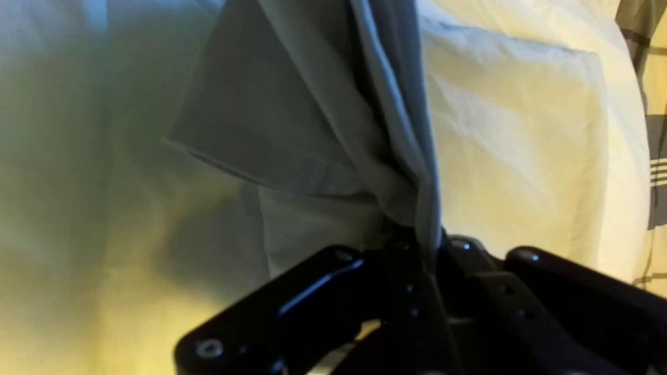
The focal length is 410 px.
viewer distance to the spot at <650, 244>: 599 millimeters.
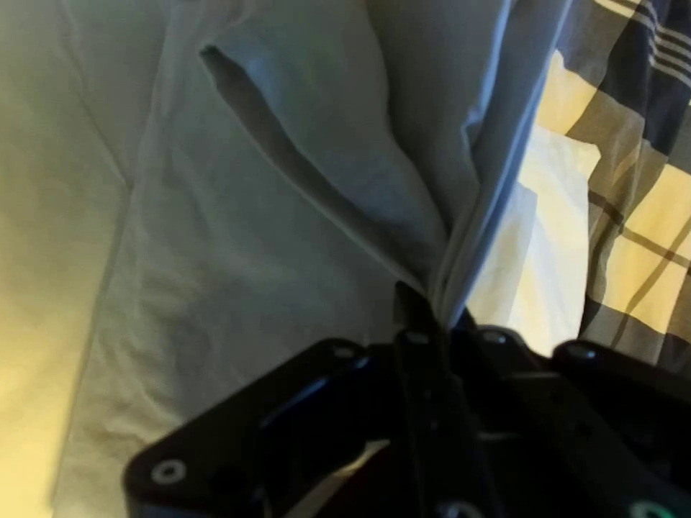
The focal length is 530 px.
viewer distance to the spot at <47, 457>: 227 millimeters.
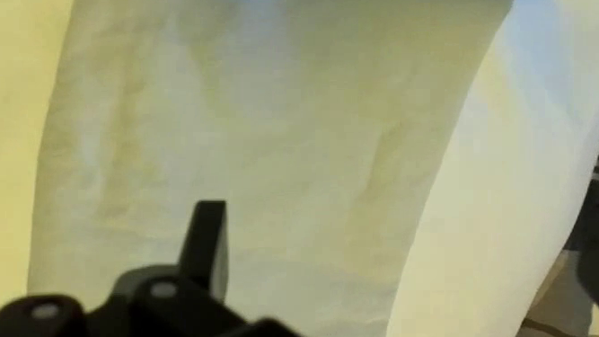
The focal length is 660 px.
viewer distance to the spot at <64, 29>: 310 millimeters.
